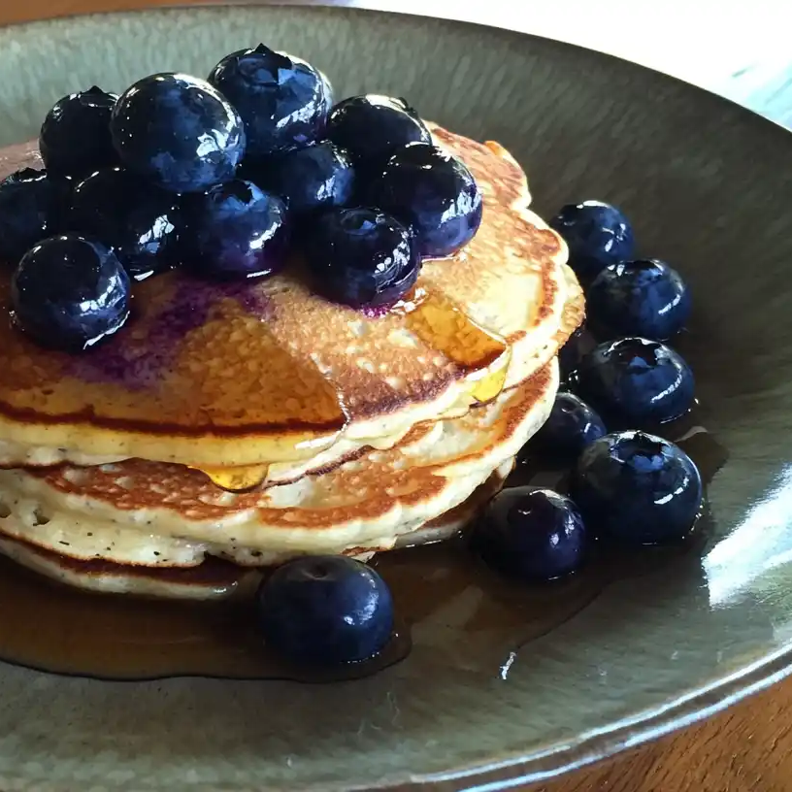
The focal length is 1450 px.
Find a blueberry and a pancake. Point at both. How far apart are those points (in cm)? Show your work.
Blueberry: at (179, 132), depth: about 17.6 cm
Pancake: at (205, 341), depth: about 18.6 cm
Offset across the image: about 2.5 cm
Depth offset = 18.6 - 17.6 = 1.0 cm
Distance = sqrt(offset across the image^2 + depth offset^2) = sqrt(2.5^2 + 1.0^2) = 2.7 cm
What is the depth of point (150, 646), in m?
0.18
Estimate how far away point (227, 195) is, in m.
0.18
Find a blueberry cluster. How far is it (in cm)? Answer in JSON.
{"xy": [223, 194], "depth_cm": 18.2}
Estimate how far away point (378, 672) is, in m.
0.17
